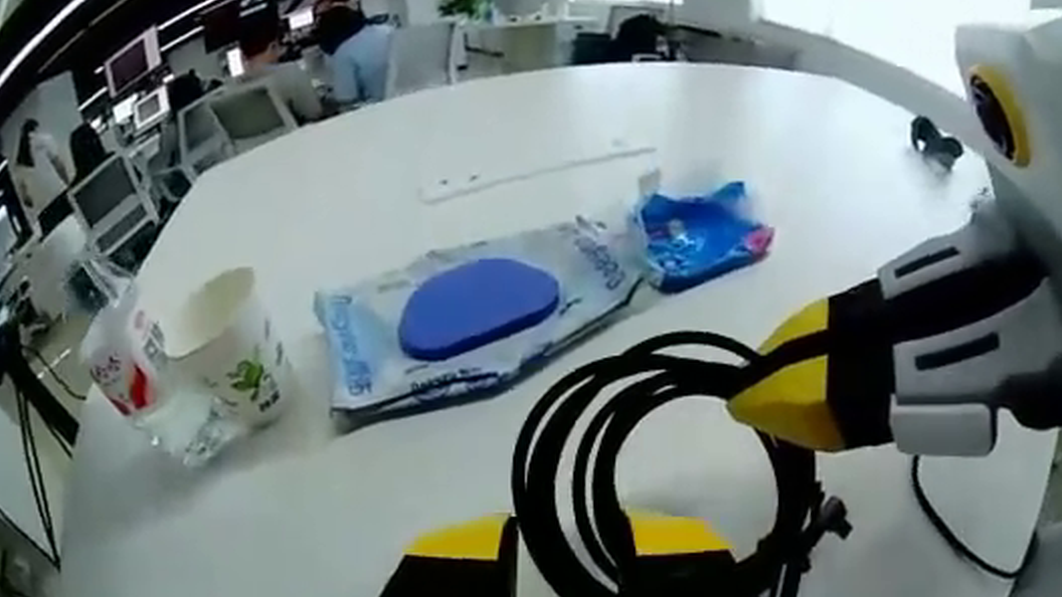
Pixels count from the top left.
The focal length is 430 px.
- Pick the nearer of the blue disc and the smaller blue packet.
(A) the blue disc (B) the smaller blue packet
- A
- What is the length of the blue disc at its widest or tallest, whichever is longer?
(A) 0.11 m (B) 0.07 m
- A
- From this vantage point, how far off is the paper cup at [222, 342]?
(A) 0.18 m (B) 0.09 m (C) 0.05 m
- A
